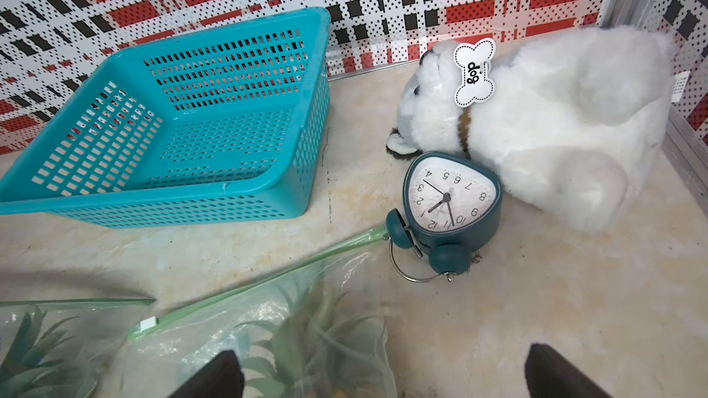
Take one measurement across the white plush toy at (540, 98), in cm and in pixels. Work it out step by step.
Actual span ≈ 20.2 cm
Edges: (427, 52), (659, 147)
Apparent span = √((659 - 427)² + (147 - 52)²) = 251 px
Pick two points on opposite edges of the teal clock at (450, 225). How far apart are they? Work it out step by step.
Actual span ≈ 8.2 cm
Edges: (403, 203), (486, 242)
Apparent span = √((486 - 403)² + (242 - 203)²) = 92 px
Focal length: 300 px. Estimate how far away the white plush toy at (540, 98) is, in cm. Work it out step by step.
Depth = focal length · actual span / apparent span = 300 · 20.2 / 251 = 24.1 cm
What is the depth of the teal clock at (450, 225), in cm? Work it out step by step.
Depth = focal length · actual span / apparent span = 300 · 8.2 / 92 = 26.7 cm
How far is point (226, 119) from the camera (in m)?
0.479
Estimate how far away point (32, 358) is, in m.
0.282
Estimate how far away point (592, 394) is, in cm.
7.1
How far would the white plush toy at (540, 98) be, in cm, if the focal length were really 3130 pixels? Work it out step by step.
Depth = focal length · actual span / apparent span = 3130 · 20.2 / 251 = 251.9 cm
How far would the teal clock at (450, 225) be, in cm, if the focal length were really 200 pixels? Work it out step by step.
Depth = focal length · actual span / apparent span = 200 · 8.2 / 92 = 17.8 cm
